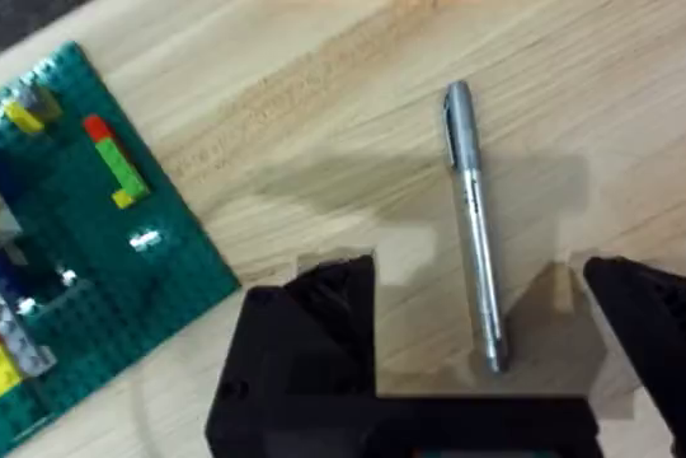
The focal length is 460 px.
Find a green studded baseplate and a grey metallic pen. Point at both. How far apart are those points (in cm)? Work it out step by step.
Green studded baseplate: at (141, 291), depth ≈ 23.3 cm
Grey metallic pen: at (460, 121), depth ≈ 22.5 cm
Gap across the image ≈ 18.0 cm
Depth gap = 23.3 − 22.5 = 0.8 cm
Total distance = √(gap across the image² + depth gap²) = √(18.0² + 0.8²) = 18.0 cm
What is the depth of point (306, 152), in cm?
23.8
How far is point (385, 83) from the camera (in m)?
0.24
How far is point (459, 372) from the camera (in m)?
0.23
